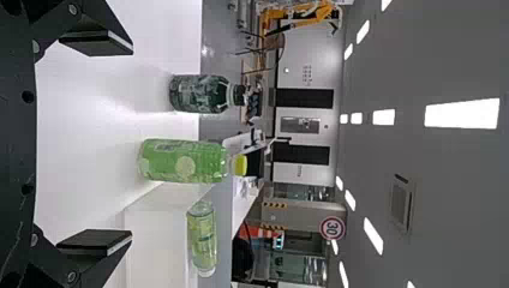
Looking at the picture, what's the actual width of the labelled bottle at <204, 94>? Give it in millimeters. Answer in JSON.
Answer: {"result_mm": 63}
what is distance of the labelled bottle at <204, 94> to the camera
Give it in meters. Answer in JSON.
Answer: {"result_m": 0.430}
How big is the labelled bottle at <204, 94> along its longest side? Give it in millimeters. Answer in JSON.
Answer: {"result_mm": 127}
